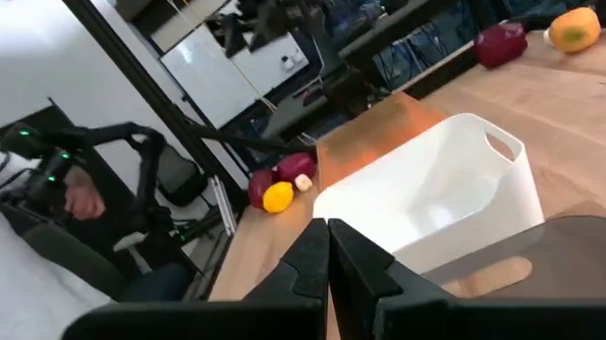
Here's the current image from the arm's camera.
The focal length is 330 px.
> Could you estimate how far the spot at pixel (92, 70) is from the camera?
About 310.6 cm
> Could you estimate how far the spot at pixel (536, 106) is from the camera?
About 43.3 cm
> Could you estimate how far the spot at pixel (187, 26) is from the camera?
About 346.9 cm
> Could you estimate how far the spot at pixel (572, 263) is from the camera?
About 24.0 cm
> Could you estimate how far the spot at pixel (483, 204) is from the camera?
About 34.6 cm
> Could you estimate how far the spot at pixel (252, 239) is from the camera?
About 63.6 cm
> What is the distance between the camera and the spot at pixel (511, 288)?
About 25.1 cm
